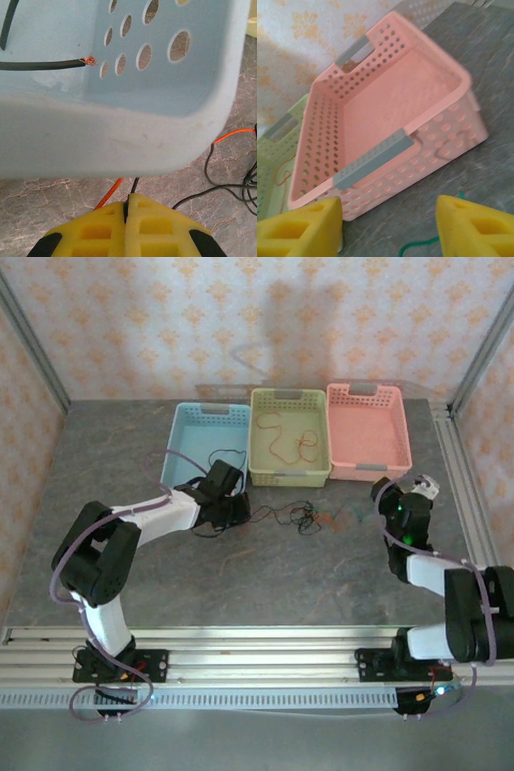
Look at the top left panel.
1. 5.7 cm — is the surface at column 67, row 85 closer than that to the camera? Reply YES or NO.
NO
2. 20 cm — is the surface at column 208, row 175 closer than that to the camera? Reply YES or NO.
YES
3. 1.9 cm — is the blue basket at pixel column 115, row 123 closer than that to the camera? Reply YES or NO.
NO
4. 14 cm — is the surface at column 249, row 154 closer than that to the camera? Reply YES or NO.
NO
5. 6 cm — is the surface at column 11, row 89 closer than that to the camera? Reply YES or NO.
NO
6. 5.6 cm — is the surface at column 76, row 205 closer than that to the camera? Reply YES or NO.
NO
